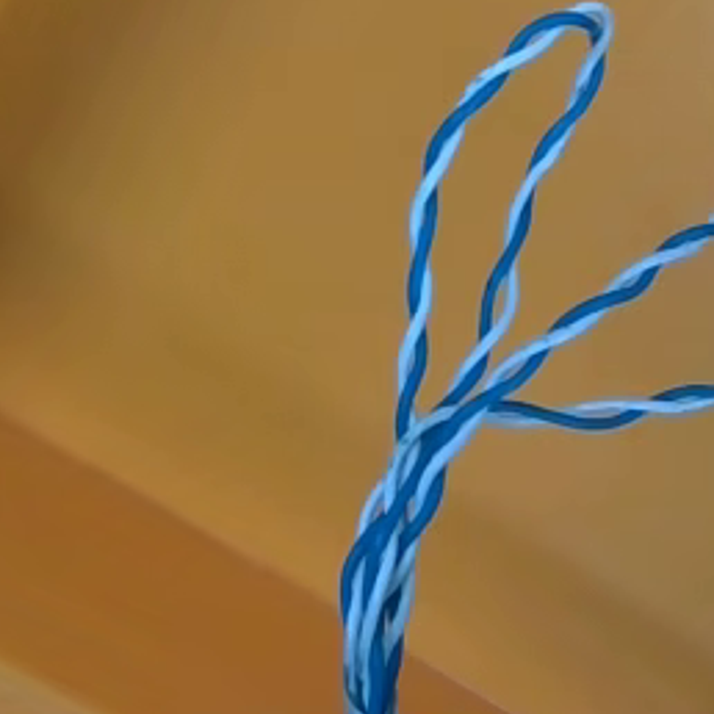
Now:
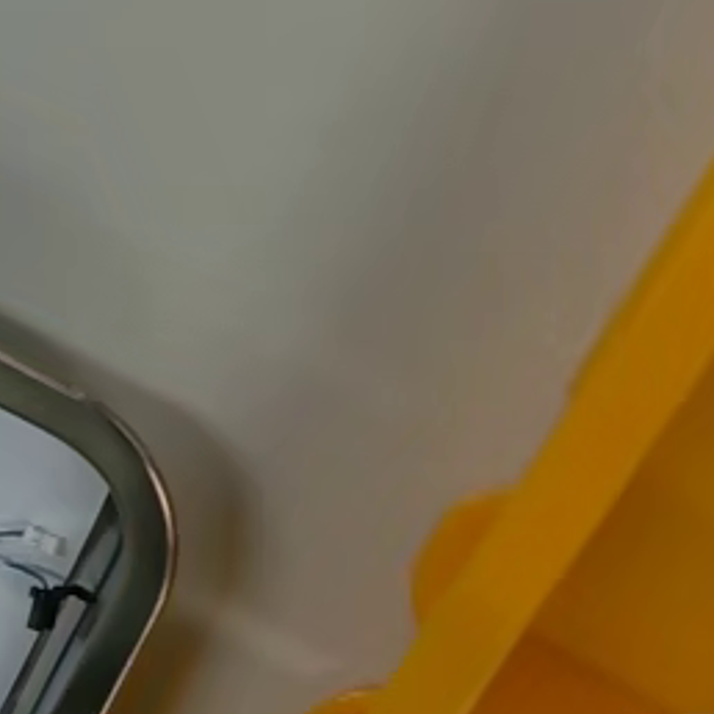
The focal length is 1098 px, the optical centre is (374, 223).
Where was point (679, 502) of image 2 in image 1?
[52, 234]
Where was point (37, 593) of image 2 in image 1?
out of view
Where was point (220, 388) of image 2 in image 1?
out of view
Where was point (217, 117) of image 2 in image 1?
out of view
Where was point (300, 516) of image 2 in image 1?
out of view
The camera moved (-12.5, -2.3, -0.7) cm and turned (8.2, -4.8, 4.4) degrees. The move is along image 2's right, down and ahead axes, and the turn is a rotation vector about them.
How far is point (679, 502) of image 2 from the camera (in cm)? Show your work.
Same point in image 1: (52, 234)
Lens distortion: small
With the camera's turn undone = (52, 234) rotated by (-8.2, 4.8, -4.4) degrees = (154, 412)
Disparity in x = 154 - 679 = -525 px
Pixels from centre = 154 - 374 = -220 px
Depth = (focal length × move right - pixels from centre × move ahead) / disparity = (1098 × (-12.5) - (-220) × (-0.7)) / (-525) = (-13725 - 154) / (-525) = -13879 / (-525) = 26.4 cm
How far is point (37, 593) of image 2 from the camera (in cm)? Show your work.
Same point in image 1: out of view, so can't triangulate
Depth ≈ 28.0 cm
